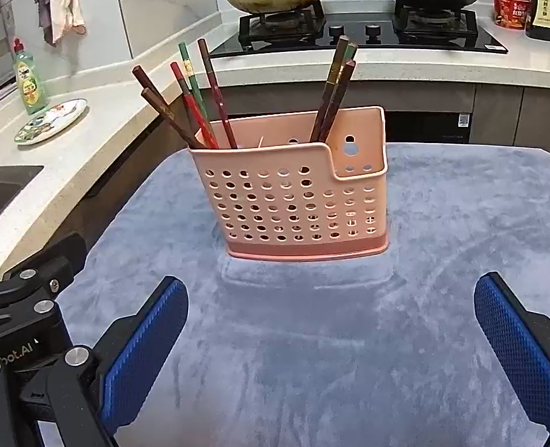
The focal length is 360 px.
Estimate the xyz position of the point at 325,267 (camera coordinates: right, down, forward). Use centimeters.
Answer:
(5.4, 4.8, 38.2)

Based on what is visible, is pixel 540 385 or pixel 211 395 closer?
pixel 540 385

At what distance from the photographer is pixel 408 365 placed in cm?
27.8

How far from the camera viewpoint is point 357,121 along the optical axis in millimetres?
336

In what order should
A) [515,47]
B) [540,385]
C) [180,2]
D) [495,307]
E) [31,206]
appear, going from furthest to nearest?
[180,2]
[515,47]
[31,206]
[495,307]
[540,385]

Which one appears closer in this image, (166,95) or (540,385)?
(540,385)

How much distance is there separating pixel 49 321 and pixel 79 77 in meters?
1.00

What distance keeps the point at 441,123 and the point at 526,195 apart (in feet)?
1.29

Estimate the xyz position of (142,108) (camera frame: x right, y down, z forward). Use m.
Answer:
(-0.274, -0.220, 0.659)

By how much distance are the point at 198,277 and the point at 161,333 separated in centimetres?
32.1

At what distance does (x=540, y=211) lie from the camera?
359mm

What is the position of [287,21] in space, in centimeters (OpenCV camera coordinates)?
(1.9, -57.3, 90.6)

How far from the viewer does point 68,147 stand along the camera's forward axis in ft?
1.94

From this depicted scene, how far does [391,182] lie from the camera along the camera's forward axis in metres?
0.46

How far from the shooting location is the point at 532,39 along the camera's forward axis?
2.387 feet

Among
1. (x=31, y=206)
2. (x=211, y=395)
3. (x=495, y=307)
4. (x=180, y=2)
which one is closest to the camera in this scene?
(x=495, y=307)

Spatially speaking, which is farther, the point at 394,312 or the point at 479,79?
the point at 479,79

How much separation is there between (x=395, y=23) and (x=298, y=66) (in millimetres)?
400

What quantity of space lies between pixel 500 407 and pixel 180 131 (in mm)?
368

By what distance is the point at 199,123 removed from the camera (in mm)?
354

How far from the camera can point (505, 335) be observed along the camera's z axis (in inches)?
3.12

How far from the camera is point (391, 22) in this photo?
882mm

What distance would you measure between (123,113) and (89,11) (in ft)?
1.21
